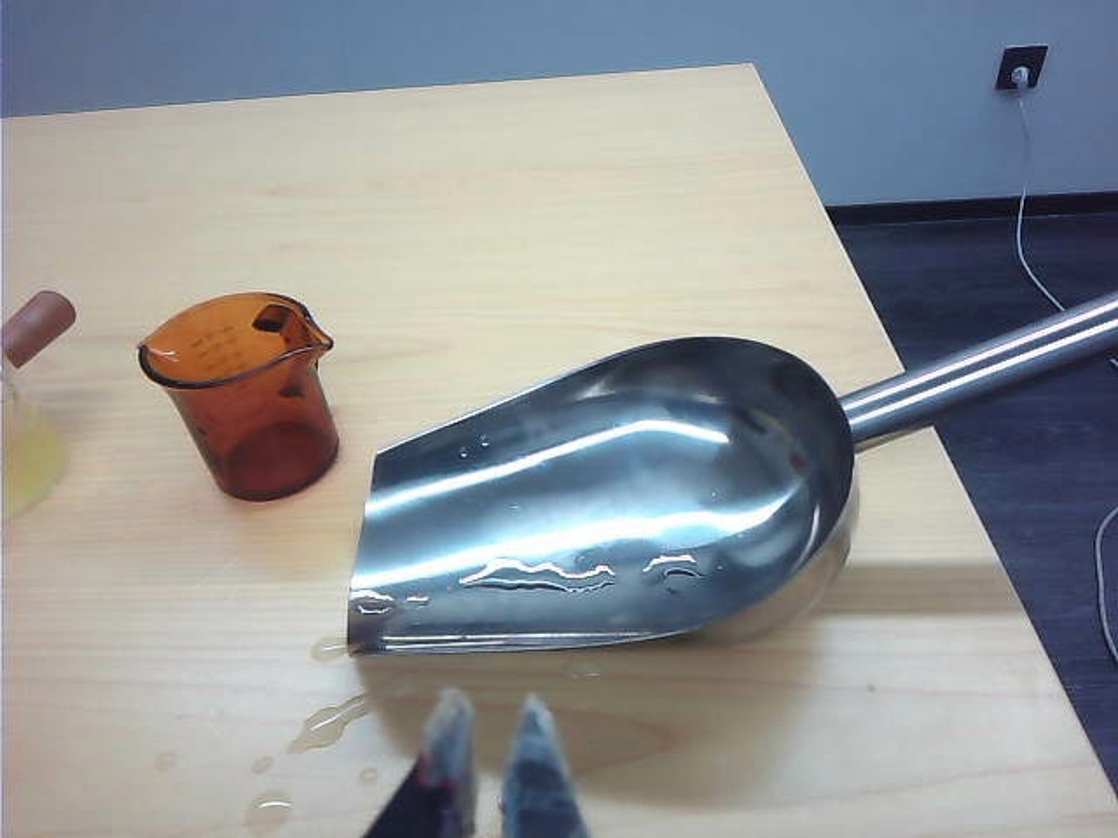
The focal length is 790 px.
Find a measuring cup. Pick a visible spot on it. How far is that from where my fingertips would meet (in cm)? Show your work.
Where the fingertips would meet: pixel (494, 725), depth: about 9.6 cm
Measuring cup: pixel (262, 391), depth: about 28.1 cm
Ahead = object depth - fingertip depth = 28.1 - 9.6 = 18.5 cm
Right of the fingertips: about -9.9 cm
Down from the fingertips: about -4.6 cm
Distance = sqrt(ahead^2 + right^2 + down^2) = sqrt(18.5^2 + (-9.9)^2 + (-4.6)^2) = 21.5 cm
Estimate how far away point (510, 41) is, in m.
1.619
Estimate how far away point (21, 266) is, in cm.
47.6
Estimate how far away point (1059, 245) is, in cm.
184.1
